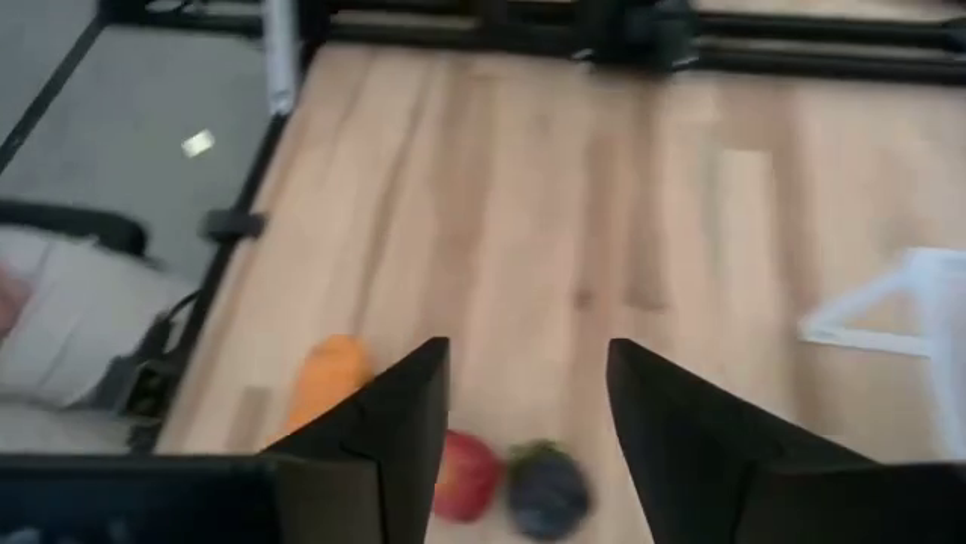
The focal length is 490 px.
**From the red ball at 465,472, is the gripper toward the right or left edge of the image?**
right

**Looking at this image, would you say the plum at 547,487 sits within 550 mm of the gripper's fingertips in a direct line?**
Yes.

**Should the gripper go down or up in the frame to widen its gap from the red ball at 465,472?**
up

